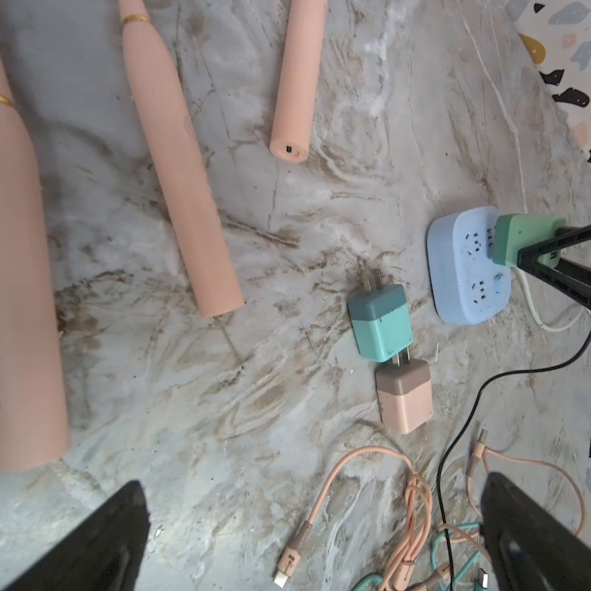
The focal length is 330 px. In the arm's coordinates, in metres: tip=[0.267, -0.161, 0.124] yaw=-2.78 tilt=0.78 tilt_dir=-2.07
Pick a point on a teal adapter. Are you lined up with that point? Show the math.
Teal adapter: at (378, 309)
Spot straight below the gripper: (189, 405)
Offset right in the image ≈ 0.124 m
Offset up in the image ≈ 0.050 m
Image right, in the arm's axes = (cos(yaw), sin(yaw)) = (cos(-2.78), sin(-2.78)) = (-0.935, -0.354)
Image up, in the arm's axes = (-sin(yaw), cos(yaw)) = (0.354, -0.935)
Move = offset right · image right + offset up · image up = 0.124 · (-0.935, -0.354) + 0.050 · (0.354, -0.935) = (-0.098, -0.091) m
Target = tip + move = (0.267, -0.161) + (-0.098, -0.091) = (0.169, -0.252) m
Distance to move = √((-0.098)² + (-0.091)²) = 0.134 m
Lined up (within 0.02 m)? 0.134 ≥ 0.02, so no
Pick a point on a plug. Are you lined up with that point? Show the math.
Plug: at (405, 386)
Spot straight below the gripper: (189, 405)
Offset right in the image ≈ 0.152 m
Offset up in the image ≈ -0.005 m (measured in the arm's xy plane; from this camera angle, the point appears above the landing spot)
Image right, in the arm's axes = (cos(yaw), sin(yaw)) = (cos(-2.78), sin(-2.78)) = (-0.935, -0.354)
Image up, in the arm's axes = (-sin(yaw), cos(yaw)) = (0.354, -0.935)
Move = offset right · image right + offset up · image up = 0.152 · (-0.935, -0.354) + (-0.005) · (0.354, -0.935) = (-0.144, -0.049) m
Target = tip + move = (0.267, -0.161) + (-0.144, -0.049) = (0.123, -0.210) m
Distance to move = √((-0.144)² + (-0.049)²) = 0.152 m
Lined up (within 0.02 m)? 0.152 ≥ 0.02, so no
